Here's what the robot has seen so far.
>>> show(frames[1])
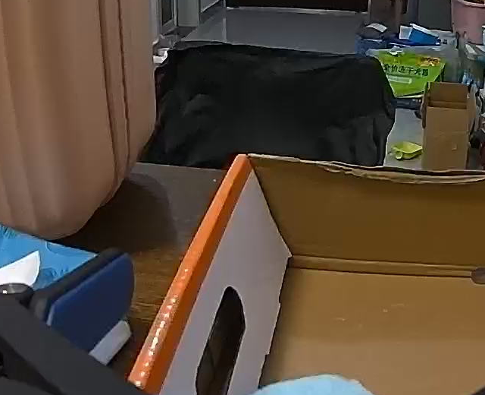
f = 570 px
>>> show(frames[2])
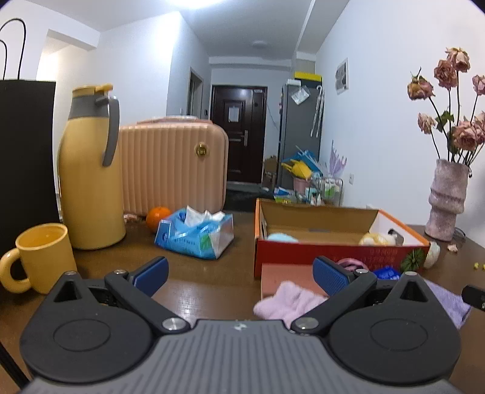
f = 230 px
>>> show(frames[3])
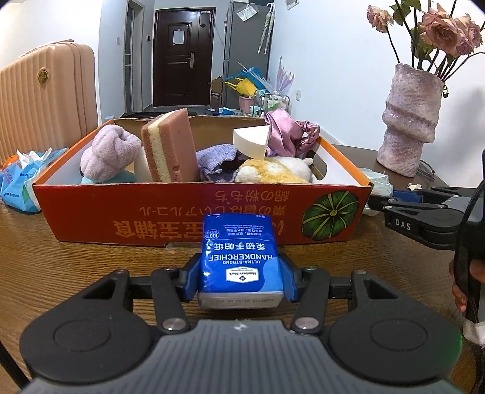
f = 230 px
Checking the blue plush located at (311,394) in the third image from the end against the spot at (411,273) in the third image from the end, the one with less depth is the blue plush located at (311,394) in the third image from the end.
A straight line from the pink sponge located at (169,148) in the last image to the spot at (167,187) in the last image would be 53 millimetres long.
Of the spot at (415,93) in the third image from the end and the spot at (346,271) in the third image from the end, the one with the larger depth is the spot at (415,93) in the third image from the end.
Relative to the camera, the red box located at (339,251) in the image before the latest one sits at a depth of 309 millimetres.
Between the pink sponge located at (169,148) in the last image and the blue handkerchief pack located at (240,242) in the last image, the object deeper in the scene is the pink sponge.
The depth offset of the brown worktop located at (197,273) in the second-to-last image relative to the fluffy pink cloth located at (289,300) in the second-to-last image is 125 millimetres.
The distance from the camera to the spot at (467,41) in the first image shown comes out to 2244 millimetres.
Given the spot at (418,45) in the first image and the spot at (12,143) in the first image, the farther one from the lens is the spot at (418,45) in the first image.
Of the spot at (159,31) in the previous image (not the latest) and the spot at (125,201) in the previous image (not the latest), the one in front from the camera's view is the spot at (125,201) in the previous image (not the latest).
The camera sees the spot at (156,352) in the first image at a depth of 175 millimetres.
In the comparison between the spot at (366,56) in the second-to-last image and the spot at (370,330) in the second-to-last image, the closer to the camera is the spot at (370,330) in the second-to-last image.
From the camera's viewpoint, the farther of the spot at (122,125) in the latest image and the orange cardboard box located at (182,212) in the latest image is the spot at (122,125) in the latest image.
